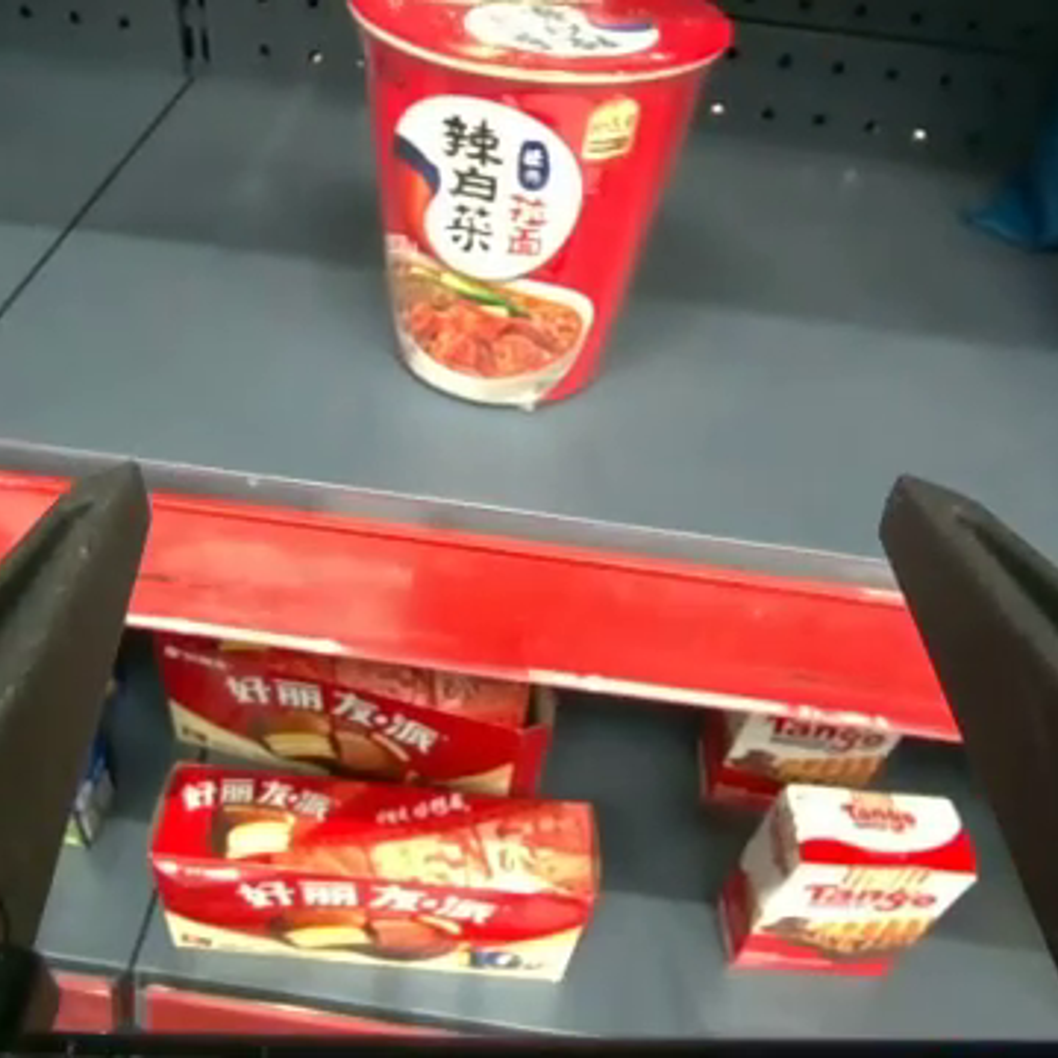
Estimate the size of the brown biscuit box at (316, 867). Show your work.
Actual size ≈ 24.0 cm
Edge pixels: (150, 851), (595, 896)
Size in the image = √((595 - 150)² + (896 - 851)²) = 447 px
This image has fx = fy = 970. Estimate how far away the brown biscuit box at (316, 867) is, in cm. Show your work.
Depth = focal length · actual size / size in the image = 970 · 24.0 / 447 = 52.1 cm
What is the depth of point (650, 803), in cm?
66.8
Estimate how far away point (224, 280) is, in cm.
34.8
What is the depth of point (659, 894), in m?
0.629
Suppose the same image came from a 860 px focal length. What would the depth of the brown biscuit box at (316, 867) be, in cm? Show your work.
Depth = focal length · actual size / size in the image = 860 · 24.0 / 447 = 46.2 cm
